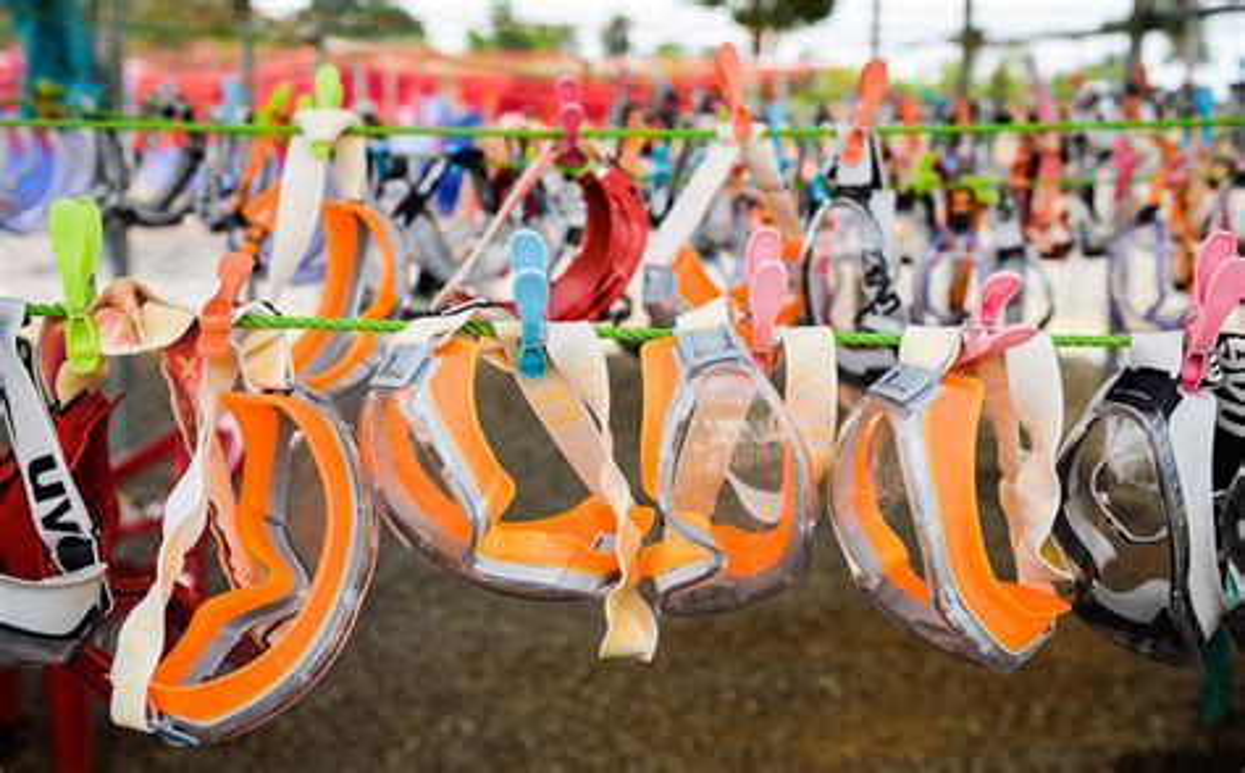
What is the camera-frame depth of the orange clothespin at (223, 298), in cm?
68.2
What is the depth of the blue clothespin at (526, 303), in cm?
66.7
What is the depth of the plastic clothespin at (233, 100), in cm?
175.3
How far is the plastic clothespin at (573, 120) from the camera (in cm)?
117.6
